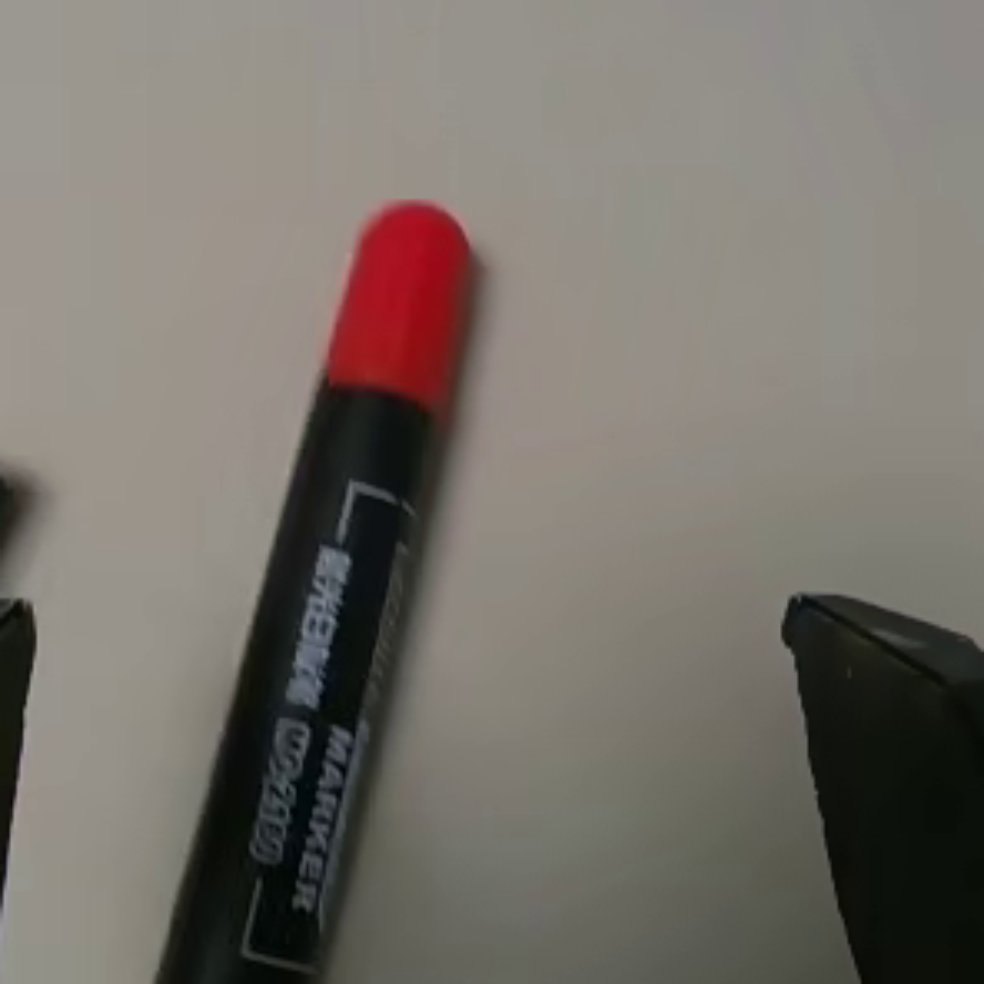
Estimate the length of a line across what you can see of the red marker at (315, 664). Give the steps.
Actual size ≈ 1.8 cm
Edge pixels: (247, 646), (385, 683)
Size in the image = √((385 - 247)² + (683 - 646)²) = 143 px
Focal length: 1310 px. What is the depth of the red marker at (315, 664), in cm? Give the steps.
Distance from the camera = focal length · actual size / size in the image = 1310 · 1.8 / 143 = 16.5 cm
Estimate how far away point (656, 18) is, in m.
0.199
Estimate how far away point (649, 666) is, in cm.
17.3
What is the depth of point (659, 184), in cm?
19.2
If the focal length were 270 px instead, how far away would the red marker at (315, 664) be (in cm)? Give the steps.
Distance from the camera = focal length · actual size / size in the image = 270 · 1.8 / 143 = 3.4 cm
